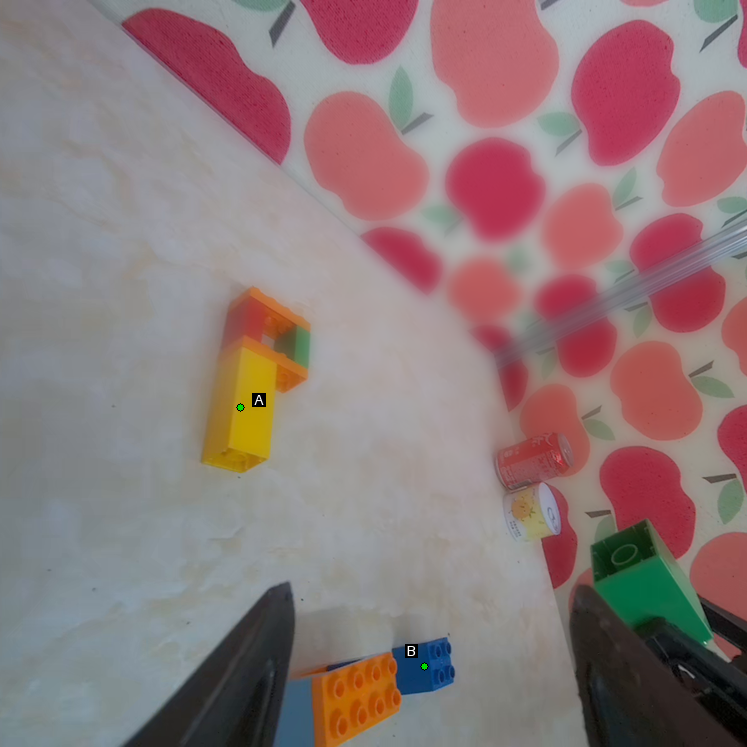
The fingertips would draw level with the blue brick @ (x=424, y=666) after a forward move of 138 mm.
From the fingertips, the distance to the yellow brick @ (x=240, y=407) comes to 240 mm.
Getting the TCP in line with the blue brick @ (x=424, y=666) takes 6 mm to the left and 270 mm down.
